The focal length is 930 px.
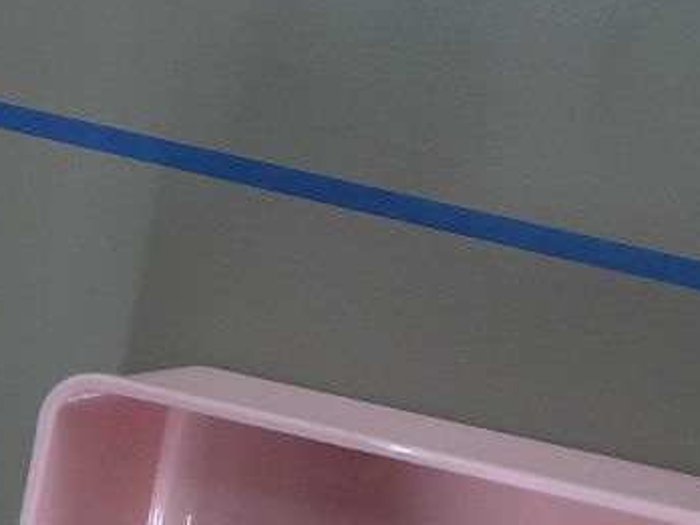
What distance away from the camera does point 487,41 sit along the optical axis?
1.131ft

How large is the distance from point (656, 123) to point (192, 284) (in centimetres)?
18.1

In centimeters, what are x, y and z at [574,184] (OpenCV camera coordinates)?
(8.1, -2.8, 34.3)

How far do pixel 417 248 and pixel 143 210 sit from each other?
0.11 metres

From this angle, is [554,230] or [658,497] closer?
[658,497]

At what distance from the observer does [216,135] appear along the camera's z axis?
13.94 inches

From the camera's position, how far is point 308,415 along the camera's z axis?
0.27 meters

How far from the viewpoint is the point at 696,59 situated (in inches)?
13.34

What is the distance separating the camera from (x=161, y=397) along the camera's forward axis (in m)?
0.25

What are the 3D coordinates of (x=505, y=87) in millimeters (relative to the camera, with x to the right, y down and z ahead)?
(57, -64, 345)

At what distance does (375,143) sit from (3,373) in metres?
0.17

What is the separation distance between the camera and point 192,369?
0.34 metres

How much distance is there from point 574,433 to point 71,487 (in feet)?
0.59

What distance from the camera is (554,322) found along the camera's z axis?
344 mm

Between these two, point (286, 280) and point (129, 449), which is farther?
point (286, 280)

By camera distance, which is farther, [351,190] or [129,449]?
[351,190]

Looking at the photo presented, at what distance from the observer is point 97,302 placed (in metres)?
0.36

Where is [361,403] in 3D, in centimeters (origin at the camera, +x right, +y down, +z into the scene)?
(0.4, 5.1, 33.9)

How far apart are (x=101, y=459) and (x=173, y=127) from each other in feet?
0.43

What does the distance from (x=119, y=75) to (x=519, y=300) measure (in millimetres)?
175

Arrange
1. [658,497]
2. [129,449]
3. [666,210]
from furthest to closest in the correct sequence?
[666,210], [129,449], [658,497]

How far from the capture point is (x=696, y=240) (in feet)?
1.11

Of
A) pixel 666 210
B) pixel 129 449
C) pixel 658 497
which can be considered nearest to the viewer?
pixel 658 497
